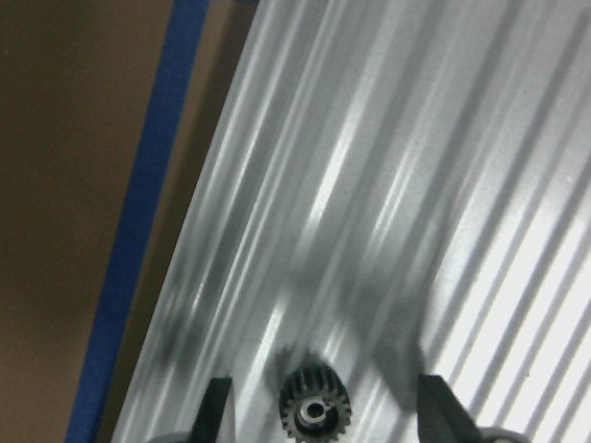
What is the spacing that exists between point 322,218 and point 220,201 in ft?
0.103

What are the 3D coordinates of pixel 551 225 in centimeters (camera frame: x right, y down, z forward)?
(8.0, 0.1, 15.1)

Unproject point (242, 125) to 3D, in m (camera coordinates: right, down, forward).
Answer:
(-0.015, -0.028, 0.140)

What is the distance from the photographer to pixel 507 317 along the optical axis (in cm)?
15.6

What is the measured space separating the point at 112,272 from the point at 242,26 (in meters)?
0.085

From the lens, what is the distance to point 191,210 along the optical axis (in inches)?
5.68

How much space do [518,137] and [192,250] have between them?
0.341 feet

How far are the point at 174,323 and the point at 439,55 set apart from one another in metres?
0.114

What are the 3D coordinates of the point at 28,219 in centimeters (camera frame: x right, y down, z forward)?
(-8.3, -0.1, 15.0)

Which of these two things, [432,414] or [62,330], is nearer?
[432,414]

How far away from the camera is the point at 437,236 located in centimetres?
15.1

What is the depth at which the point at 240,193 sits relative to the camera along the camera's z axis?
14.5 centimetres

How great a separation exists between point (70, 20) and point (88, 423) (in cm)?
12.9

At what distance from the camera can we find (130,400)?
0.516 feet

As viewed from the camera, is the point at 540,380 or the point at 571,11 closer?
the point at 571,11

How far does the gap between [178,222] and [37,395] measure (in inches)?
3.06

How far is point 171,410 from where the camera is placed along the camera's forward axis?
156 millimetres

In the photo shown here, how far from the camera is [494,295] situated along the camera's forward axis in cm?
15.4

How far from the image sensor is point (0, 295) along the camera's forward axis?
154 millimetres

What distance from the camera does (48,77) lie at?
14.2 centimetres
